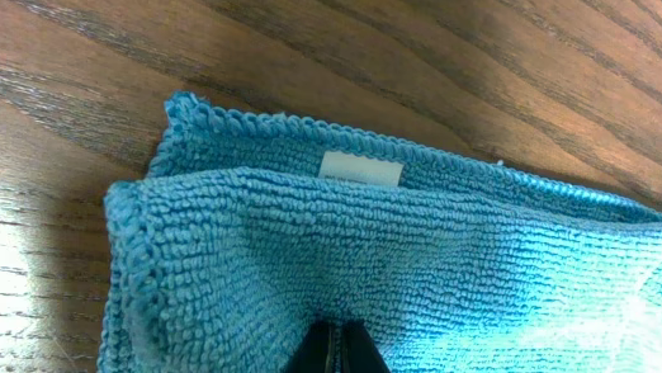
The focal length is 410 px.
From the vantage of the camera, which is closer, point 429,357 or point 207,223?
point 207,223

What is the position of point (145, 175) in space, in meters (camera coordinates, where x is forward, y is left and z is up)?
(0.079, 0.035, 0.002)

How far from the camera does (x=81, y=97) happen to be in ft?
0.237

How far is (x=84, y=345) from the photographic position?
0.261ft

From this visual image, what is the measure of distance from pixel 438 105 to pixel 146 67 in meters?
0.065

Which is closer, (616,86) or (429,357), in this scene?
(429,357)

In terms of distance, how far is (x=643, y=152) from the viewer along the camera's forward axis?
0.137m

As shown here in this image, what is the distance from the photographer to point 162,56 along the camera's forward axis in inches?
2.99

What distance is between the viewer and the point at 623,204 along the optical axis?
0.413 feet

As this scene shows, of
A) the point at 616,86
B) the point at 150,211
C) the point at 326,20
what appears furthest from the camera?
the point at 616,86

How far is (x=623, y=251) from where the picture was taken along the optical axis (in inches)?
4.25

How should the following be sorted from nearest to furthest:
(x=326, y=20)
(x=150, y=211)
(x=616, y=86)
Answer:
1. (x=150, y=211)
2. (x=326, y=20)
3. (x=616, y=86)

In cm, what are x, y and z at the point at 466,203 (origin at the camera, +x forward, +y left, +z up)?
(9.3, -3.1, -0.4)

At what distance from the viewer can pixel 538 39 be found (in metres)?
0.110

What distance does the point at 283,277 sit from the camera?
0.266 ft

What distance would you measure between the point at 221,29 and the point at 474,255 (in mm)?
72

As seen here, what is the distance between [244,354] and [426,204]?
0.156ft

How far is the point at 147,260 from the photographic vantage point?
0.064 m

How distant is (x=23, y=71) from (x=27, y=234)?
0.092 ft

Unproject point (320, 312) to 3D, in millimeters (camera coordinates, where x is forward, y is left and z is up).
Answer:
(86, 2, -27)

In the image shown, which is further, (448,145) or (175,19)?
(448,145)

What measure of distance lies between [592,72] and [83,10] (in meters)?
0.129
